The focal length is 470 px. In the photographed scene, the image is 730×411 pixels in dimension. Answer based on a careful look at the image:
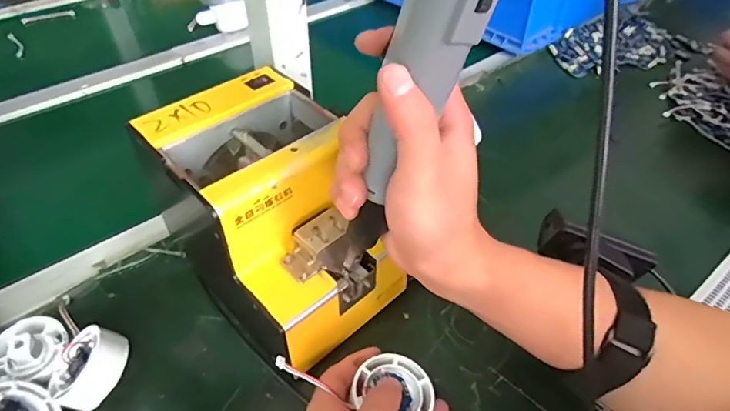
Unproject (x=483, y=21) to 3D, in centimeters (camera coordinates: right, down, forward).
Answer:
(5.0, -7.8, 19.9)

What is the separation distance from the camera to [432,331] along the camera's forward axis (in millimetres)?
386

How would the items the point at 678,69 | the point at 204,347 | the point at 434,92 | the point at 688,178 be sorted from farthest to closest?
1. the point at 678,69
2. the point at 688,178
3. the point at 204,347
4. the point at 434,92

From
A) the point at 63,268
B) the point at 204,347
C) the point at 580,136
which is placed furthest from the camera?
the point at 580,136

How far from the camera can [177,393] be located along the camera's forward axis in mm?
343

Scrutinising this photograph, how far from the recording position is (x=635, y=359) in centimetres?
26.2

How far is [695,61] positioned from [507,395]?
64.6 centimetres

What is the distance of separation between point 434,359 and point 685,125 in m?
0.49

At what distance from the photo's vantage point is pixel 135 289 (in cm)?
40.9

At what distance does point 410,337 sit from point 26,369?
28.9cm

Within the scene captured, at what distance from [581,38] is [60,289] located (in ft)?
2.53

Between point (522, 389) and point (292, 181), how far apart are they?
0.23 meters

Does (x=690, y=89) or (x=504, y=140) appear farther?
(x=690, y=89)

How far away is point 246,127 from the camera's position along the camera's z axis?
1.214 feet

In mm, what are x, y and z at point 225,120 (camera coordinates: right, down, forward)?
(-105, -64, 352)

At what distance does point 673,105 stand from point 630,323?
0.50 metres

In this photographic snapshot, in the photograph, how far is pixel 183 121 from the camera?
0.34 meters

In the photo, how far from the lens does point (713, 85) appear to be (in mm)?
653

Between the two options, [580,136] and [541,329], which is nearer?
[541,329]

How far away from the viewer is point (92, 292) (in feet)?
1.33

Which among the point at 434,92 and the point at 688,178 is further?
the point at 688,178

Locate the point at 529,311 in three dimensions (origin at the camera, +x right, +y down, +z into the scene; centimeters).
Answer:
(9.2, 5.9, 26.3)

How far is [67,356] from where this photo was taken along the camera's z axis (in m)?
0.34
